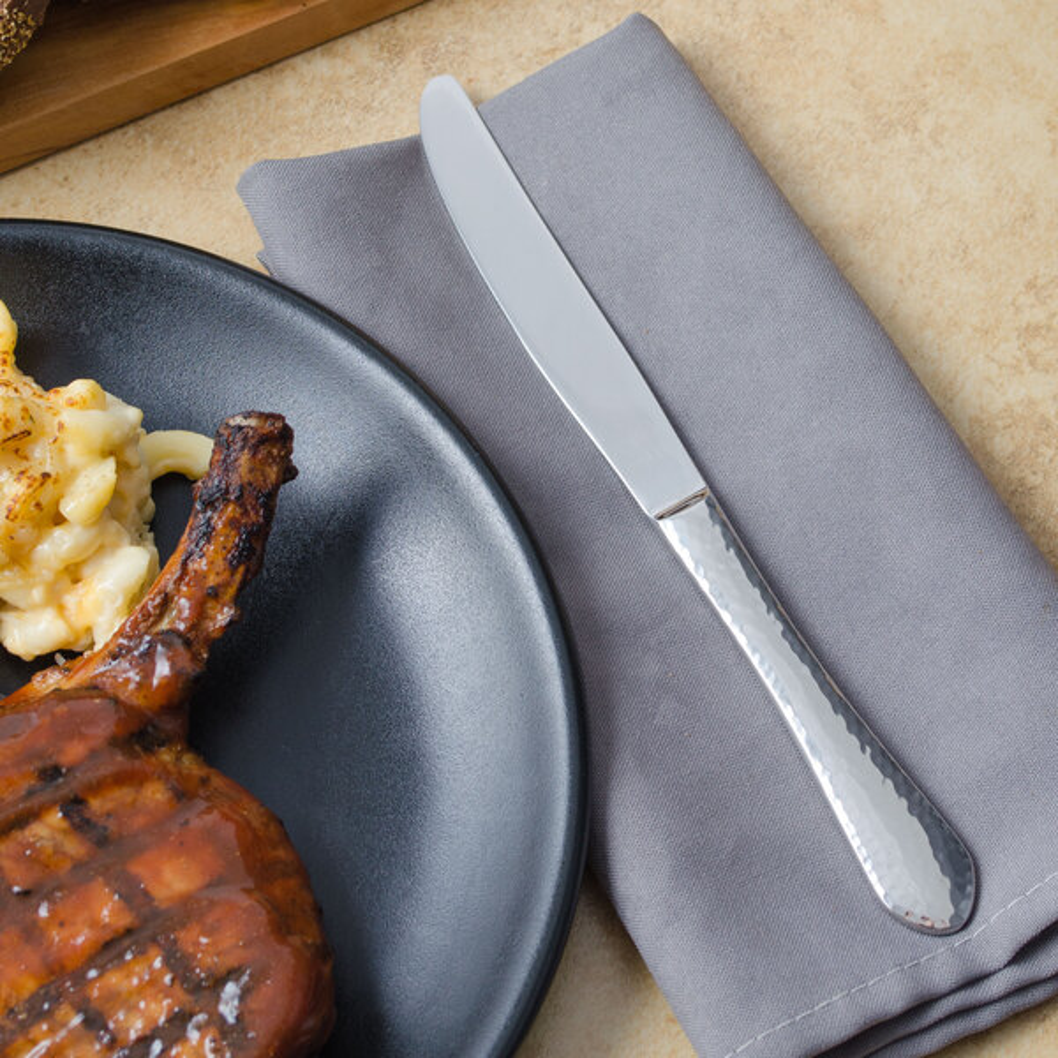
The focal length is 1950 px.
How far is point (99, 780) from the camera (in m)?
0.398
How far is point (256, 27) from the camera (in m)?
0.523
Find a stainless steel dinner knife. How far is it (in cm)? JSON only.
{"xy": [688, 515], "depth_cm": 46.7}
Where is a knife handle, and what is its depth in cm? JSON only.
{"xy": [831, 732], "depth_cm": 44.6}
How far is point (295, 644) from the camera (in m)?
0.455
